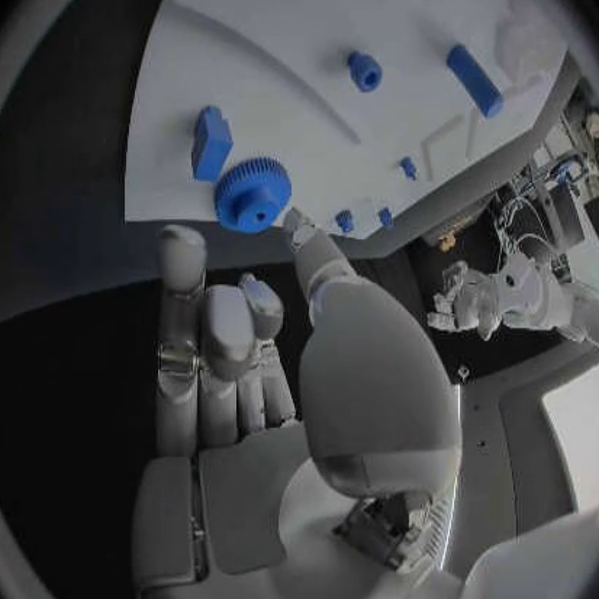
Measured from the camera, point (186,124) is 7.4 cm away.
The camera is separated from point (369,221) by 30.6 cm.
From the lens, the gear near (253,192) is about 12.2 cm away.
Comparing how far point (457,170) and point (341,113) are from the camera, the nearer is point (341,113).
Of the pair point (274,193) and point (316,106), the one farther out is point (274,193).
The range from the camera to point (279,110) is 9.1 cm.
